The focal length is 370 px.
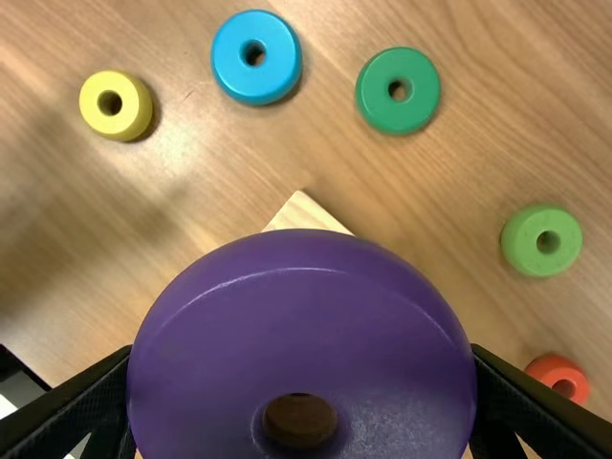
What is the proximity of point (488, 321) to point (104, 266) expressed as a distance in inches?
11.99

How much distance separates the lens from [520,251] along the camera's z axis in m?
0.263

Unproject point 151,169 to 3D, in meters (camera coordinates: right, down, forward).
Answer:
(-0.112, -0.047, 0.281)

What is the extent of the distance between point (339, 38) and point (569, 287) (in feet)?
0.843

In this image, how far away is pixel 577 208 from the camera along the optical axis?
0.907 ft

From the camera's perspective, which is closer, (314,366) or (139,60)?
(314,366)

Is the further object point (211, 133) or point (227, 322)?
point (211, 133)

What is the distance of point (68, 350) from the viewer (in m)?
0.300

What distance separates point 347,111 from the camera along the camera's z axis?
272 millimetres

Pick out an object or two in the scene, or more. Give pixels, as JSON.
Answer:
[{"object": "large purple ring", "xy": [303, 326]}]

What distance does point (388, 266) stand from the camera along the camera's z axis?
0.072 metres

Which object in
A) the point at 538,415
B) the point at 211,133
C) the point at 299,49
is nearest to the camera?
the point at 538,415

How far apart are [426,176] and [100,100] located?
240mm

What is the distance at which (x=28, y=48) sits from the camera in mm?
271

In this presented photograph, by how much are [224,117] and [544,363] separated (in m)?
0.307

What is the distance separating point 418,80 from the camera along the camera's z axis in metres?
0.250

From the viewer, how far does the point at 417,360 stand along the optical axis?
0.072 m

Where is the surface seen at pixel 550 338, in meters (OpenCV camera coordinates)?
(0.198, 0.085, 0.290)
